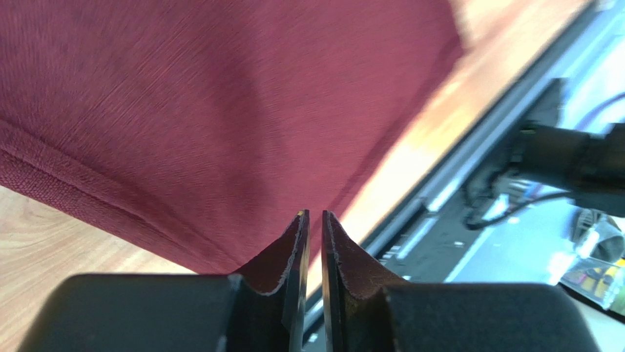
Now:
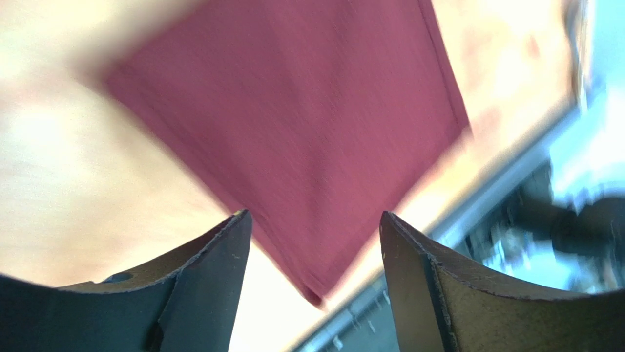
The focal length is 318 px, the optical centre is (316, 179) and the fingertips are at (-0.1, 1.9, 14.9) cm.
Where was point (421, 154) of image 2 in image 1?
[401, 92]
